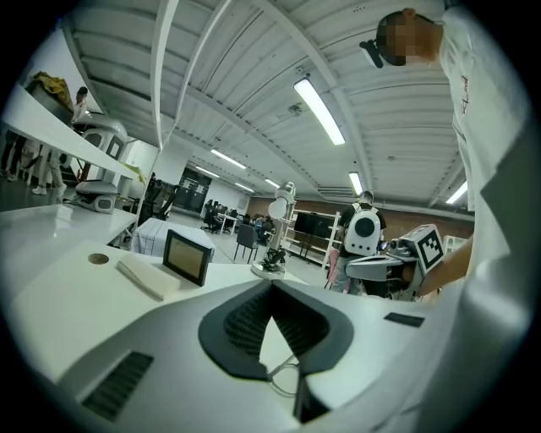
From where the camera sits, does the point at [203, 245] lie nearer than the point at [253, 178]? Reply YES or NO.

YES

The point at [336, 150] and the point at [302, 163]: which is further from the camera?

The point at [302, 163]

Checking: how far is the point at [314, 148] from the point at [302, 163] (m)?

Roughly 0.81m

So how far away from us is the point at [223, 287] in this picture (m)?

Roughly 0.32m

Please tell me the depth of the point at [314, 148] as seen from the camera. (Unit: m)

Roughly 2.63m

